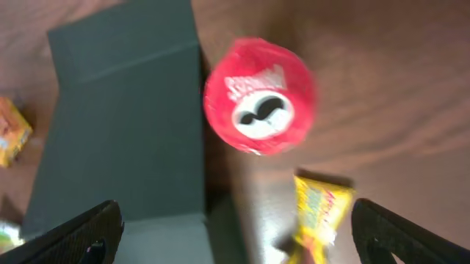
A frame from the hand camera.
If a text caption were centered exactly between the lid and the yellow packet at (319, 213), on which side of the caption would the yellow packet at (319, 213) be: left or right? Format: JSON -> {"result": "right"}
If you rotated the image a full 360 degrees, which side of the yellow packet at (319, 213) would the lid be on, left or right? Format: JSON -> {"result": "left"}
